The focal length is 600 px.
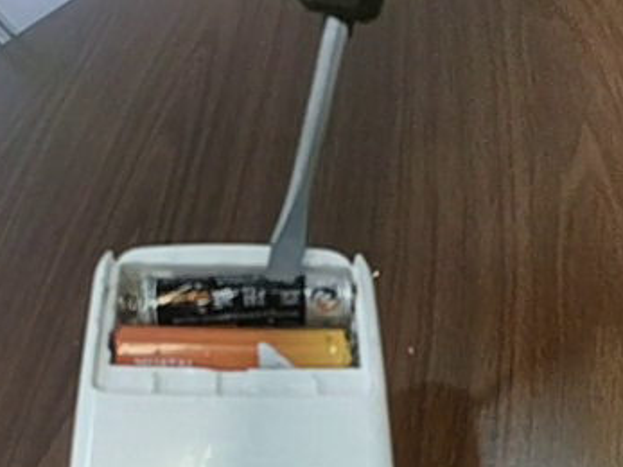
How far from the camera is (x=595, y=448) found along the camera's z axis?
0.410 feet

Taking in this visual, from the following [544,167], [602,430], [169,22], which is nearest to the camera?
[602,430]

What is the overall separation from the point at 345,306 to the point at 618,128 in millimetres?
117

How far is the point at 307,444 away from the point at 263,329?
0.03 metres

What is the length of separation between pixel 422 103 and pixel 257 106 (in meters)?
0.09

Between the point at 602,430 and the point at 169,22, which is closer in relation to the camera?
the point at 602,430

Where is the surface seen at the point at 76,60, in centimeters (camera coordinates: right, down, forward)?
(-19.3, -14.7, 46.4)

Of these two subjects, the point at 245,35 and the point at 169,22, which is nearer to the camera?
the point at 245,35

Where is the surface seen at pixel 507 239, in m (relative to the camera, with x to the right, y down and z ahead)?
(0.057, 0.001, 0.171)

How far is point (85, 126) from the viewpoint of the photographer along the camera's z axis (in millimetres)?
366

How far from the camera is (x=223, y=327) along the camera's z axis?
0.11 metres

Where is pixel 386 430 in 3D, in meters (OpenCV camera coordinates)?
(0.013, 0.033, 0.098)

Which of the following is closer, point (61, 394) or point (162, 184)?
point (61, 394)

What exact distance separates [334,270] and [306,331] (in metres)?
0.01

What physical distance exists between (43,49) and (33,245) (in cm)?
32.7

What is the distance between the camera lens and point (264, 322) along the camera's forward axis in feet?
0.38

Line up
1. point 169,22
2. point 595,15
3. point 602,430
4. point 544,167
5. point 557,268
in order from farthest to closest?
point 169,22
point 595,15
point 544,167
point 557,268
point 602,430

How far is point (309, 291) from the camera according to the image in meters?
0.12

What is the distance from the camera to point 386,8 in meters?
0.28

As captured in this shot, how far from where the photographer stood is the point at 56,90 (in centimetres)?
44.3

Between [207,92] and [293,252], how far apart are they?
21.4cm

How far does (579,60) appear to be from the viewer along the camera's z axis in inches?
7.83

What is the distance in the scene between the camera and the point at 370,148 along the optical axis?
22.2 cm
